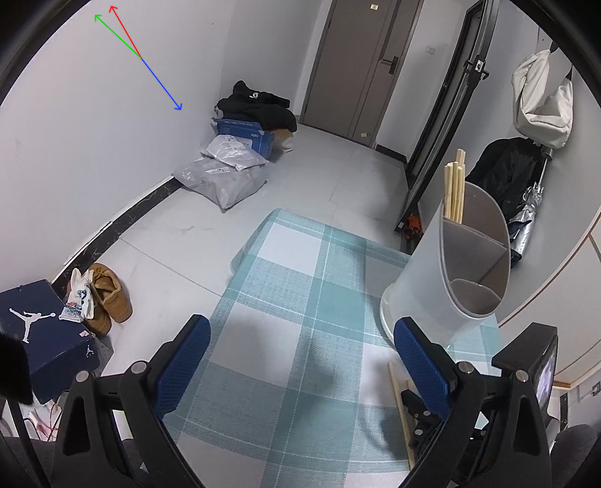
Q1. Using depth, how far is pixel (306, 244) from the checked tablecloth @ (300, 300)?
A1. Approximately 0.094 m.

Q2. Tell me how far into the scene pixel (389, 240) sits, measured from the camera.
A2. I'd say 1.121 m.

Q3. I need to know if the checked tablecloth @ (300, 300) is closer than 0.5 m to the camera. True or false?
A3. true

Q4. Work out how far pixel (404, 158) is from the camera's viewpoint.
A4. It's about 2.180 m away.

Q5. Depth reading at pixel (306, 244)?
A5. About 0.324 m.

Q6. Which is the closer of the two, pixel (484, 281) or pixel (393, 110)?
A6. That would be pixel (484, 281).

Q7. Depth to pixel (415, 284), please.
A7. Looks like 0.201 m.

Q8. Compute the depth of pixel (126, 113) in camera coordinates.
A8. 0.528 m or so.

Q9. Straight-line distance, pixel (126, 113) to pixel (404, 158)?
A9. Straight line: 2.471 m.

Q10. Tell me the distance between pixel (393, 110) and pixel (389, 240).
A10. 1.696 m or so.

